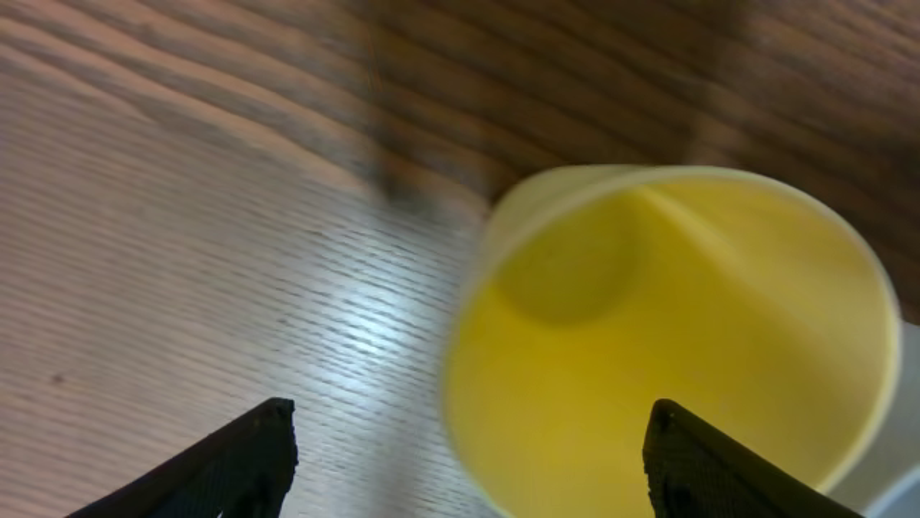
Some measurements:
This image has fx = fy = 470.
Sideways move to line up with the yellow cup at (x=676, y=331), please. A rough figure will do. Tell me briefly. From here, 58 mm right.
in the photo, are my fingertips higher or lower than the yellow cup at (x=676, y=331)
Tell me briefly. In the photo, the fingertips appear lower than the yellow cup at (x=676, y=331).
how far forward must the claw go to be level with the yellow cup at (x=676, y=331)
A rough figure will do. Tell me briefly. The yellow cup at (x=676, y=331) is 34 mm ahead.
